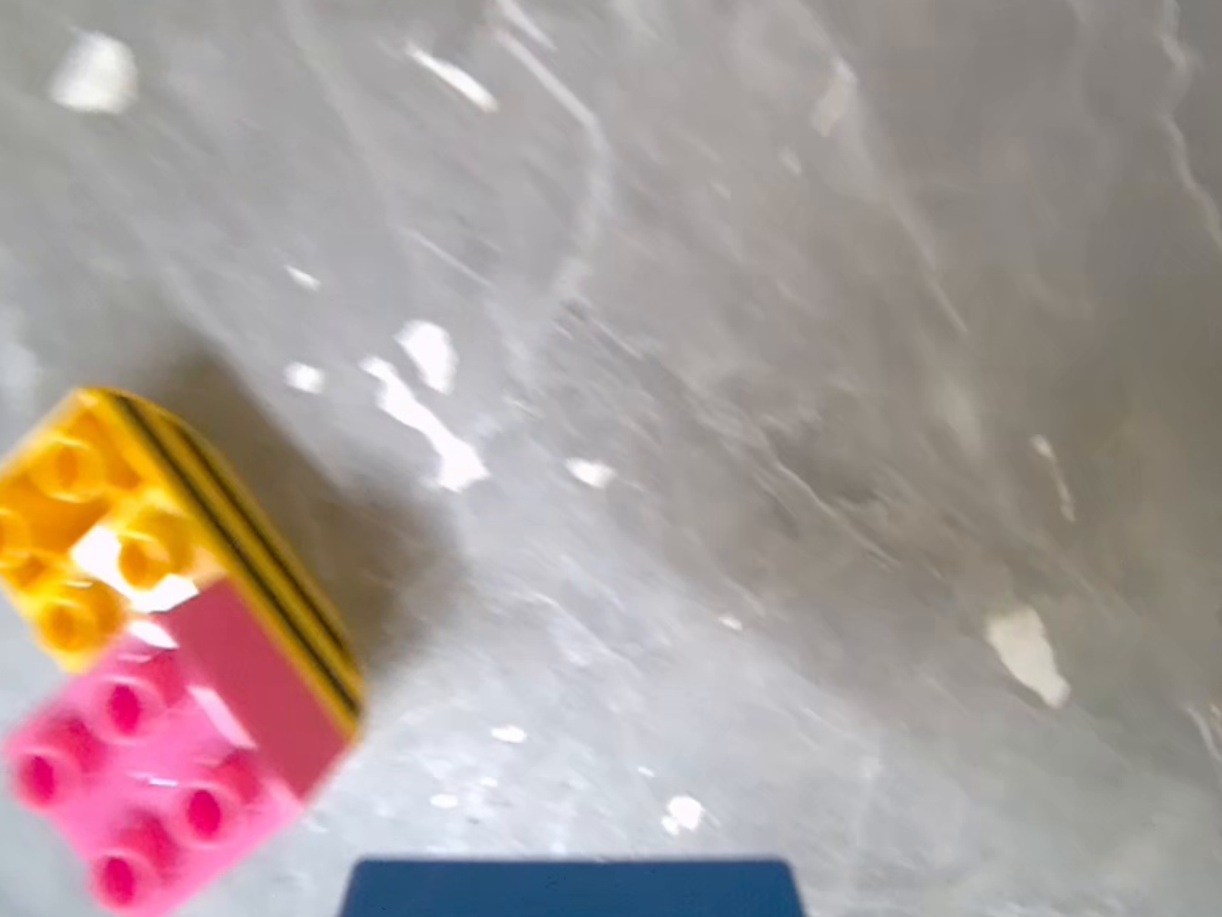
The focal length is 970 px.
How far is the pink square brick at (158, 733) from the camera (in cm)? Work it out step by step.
Actual size: about 3.2 cm
Edge pixels: (100, 658), (249, 852)
Size in the image = sqrt((249 - 100)^2 + (852 - 658)^2) = 245 px
Depth = focal length * actual size / size in the image = 970 * 3.2 / 245 = 12.7 cm
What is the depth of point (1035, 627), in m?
0.148
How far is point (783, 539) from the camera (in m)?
0.151
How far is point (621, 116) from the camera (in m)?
0.144
